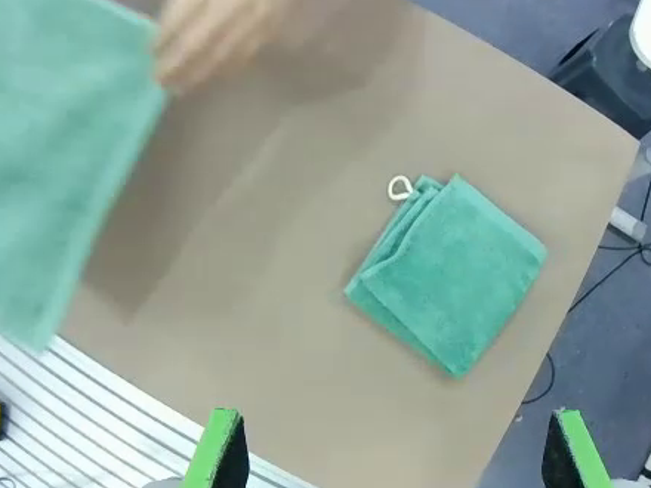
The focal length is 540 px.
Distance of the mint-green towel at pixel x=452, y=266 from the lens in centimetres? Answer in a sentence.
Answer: The mint-green towel at pixel x=452, y=266 sits 61.6 centimeters from the camera.
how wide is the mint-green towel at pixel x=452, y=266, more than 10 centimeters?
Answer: yes
